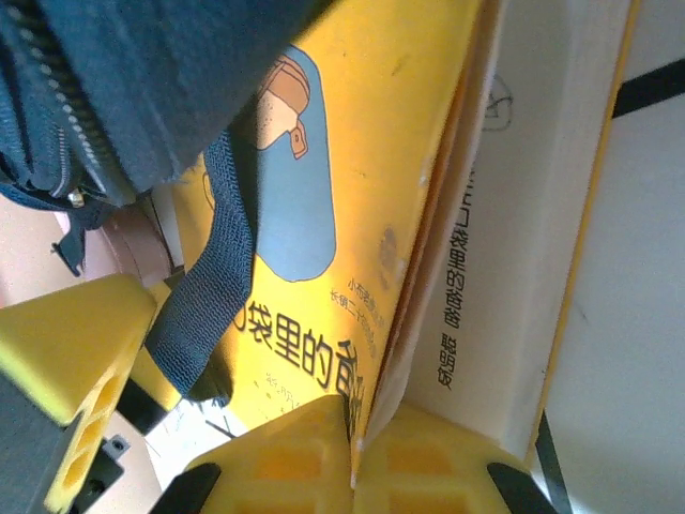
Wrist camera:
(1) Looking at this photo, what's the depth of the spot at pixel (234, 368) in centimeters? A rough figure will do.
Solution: Approx. 15 cm.
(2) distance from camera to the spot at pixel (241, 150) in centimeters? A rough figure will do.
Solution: Approx. 10 cm.
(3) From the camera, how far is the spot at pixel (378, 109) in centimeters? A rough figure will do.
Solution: Approx. 7 cm.
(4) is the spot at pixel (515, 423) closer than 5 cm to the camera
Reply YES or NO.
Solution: NO.
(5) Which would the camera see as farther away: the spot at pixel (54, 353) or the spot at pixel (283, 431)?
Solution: The spot at pixel (54, 353).
